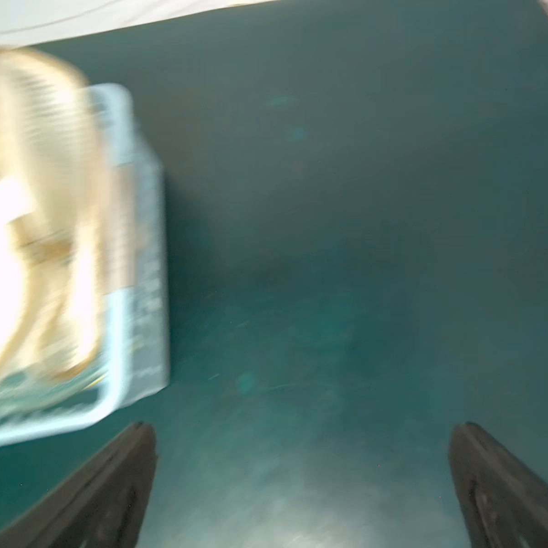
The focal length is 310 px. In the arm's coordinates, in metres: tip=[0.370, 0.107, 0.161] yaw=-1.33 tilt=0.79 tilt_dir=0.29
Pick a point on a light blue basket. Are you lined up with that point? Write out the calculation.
Light blue basket: at (131, 316)
Where the gripper would land if lowered vertically: (308, 403)
Offset right in the image ≈ -0.112 m
Offset up in the image ≈ 0.050 m
Image right, in the arm's axes = (cos(yaw), sin(yaw)) = (cos(-1.33), sin(-1.33)) = (0.238, -0.971)
Image up, in the arm's axes = (-sin(yaw), cos(yaw)) = (0.971, 0.238)
Move = offset right * image right + offset up * image up = -0.112 * (0.238, -0.971) + 0.050 * (0.971, 0.238) = (0.022, 0.121) m
Goal = tip + move = (0.370, 0.107) + (0.022, 0.121) = (0.392, 0.228) m
Length of the move = sqrt(0.022^2 + 0.121^2) = 0.123 m
Lined up (within 0.02 m)? 0.123 >= 0.02, so no
